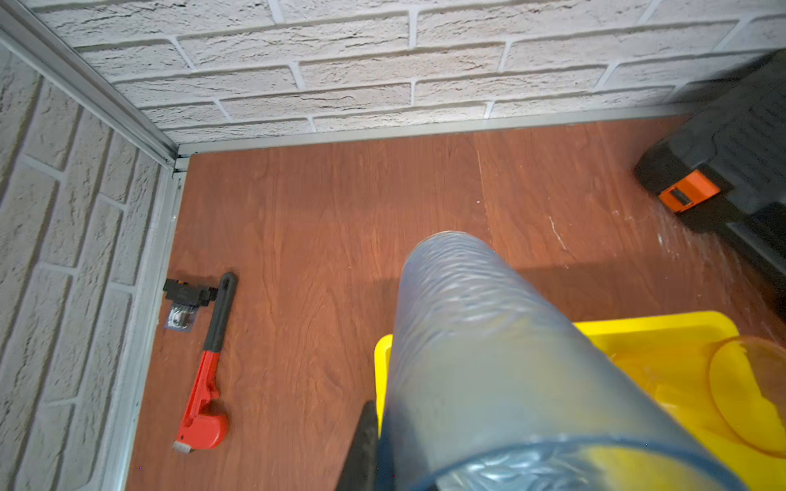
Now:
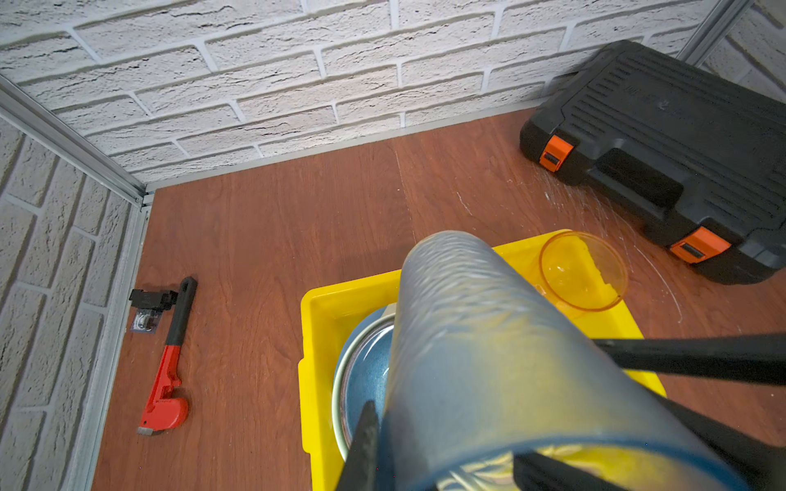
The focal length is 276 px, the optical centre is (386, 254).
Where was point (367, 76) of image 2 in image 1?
[464, 53]
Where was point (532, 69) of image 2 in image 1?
[668, 69]
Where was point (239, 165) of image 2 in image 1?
[287, 138]
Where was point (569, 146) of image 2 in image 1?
[714, 189]
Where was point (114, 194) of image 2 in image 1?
[143, 153]
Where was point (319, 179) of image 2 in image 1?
[382, 171]
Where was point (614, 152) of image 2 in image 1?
[776, 208]
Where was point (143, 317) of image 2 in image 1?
[178, 313]
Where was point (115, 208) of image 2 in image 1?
[144, 170]
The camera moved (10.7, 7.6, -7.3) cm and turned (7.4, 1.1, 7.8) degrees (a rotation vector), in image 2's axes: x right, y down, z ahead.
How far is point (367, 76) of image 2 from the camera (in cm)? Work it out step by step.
Match in image 1: (464, 53)
Lens distortion: small, but non-square pixels can throw off triangulation
Estimated depth ≈ 50.7 cm
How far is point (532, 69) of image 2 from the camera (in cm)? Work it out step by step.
Match in image 1: (668, 69)
Lens distortion: small, but non-square pixels can throw off triangulation
Estimated depth ≈ 54.1 cm
